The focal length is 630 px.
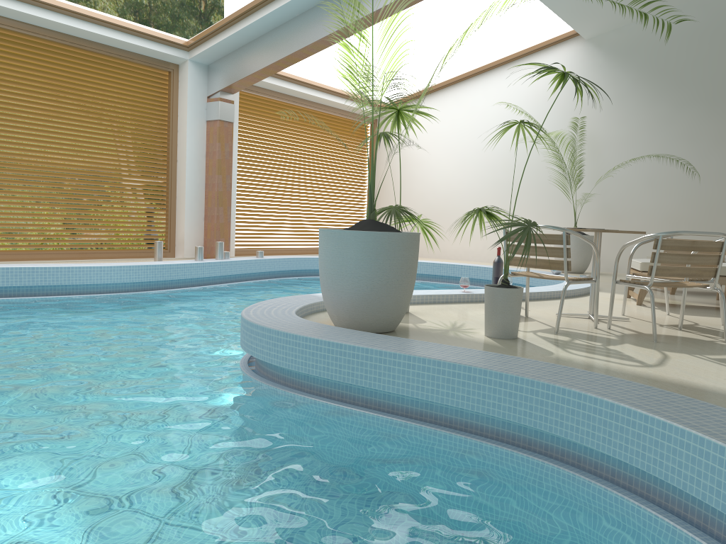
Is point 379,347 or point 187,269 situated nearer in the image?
point 379,347

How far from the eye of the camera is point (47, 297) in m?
6.75

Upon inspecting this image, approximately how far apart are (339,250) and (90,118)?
21.8 feet

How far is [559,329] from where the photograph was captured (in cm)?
448

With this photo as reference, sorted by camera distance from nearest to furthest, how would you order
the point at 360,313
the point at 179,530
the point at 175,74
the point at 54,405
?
the point at 179,530 → the point at 54,405 → the point at 360,313 → the point at 175,74

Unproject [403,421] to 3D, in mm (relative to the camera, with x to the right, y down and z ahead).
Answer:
(193, 724, 3036)

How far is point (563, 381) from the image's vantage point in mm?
2587

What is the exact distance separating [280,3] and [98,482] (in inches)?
299

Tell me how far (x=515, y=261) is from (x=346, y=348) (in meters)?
1.95

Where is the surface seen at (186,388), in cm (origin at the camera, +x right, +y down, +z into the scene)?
(-97, 64, 346)

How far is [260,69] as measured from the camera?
9.23 meters

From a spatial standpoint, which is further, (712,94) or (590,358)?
(712,94)

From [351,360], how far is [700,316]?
3.79 metres

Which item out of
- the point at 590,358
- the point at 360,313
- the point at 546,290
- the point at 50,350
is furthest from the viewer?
the point at 546,290

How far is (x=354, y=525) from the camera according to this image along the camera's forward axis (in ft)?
6.49

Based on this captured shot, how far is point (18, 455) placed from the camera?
2.43 metres

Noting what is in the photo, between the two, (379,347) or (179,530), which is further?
(379,347)

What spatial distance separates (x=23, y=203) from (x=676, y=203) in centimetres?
997

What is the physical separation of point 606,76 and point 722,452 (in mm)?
10545

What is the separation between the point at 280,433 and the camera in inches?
111

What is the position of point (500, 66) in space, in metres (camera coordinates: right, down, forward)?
(2.68, -4.02, 12.27)

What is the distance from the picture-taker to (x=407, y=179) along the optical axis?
13.6m

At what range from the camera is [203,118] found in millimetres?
9918
